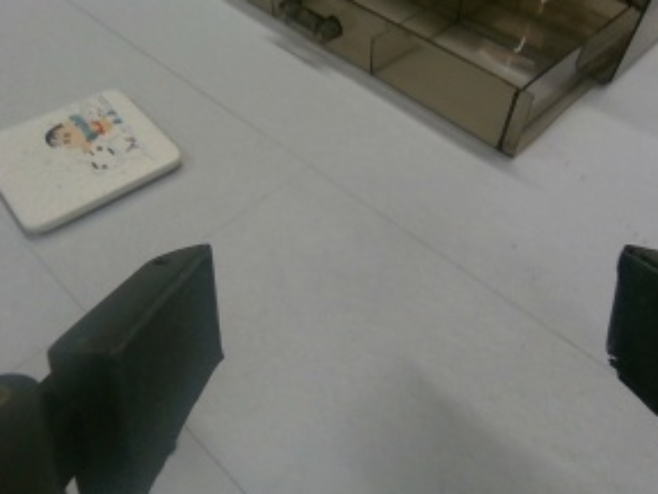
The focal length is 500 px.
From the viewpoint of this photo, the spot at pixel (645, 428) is 13 centimetres away.
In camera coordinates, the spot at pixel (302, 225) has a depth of 18 centimetres.
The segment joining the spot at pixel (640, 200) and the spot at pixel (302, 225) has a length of 13 centimetres.
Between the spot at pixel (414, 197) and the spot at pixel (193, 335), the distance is 12 centimetres.
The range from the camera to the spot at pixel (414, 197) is 18 centimetres.
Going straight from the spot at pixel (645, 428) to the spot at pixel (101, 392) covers 14 centimetres.
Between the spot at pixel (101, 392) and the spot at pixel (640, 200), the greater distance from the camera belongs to the spot at pixel (640, 200).
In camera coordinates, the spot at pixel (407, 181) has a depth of 19 centimetres.
